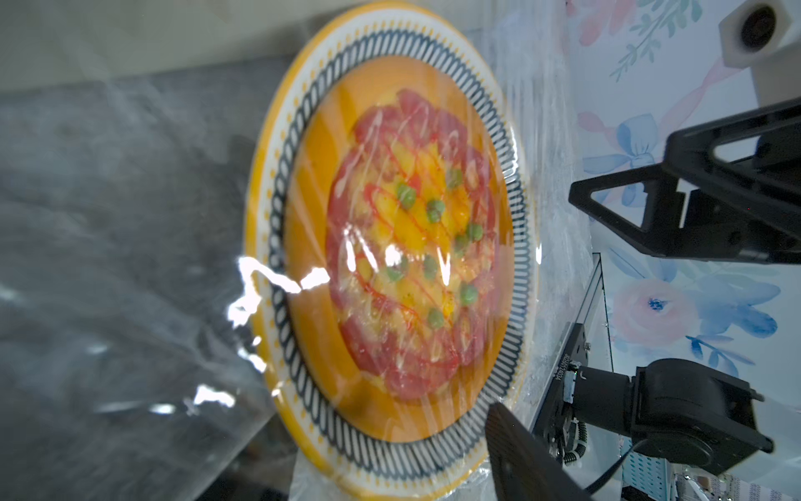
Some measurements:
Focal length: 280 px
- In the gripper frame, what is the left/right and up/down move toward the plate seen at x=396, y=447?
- right: 0.1 cm / down: 3.5 cm
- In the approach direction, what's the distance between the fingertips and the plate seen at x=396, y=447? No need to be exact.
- 1 centimeter
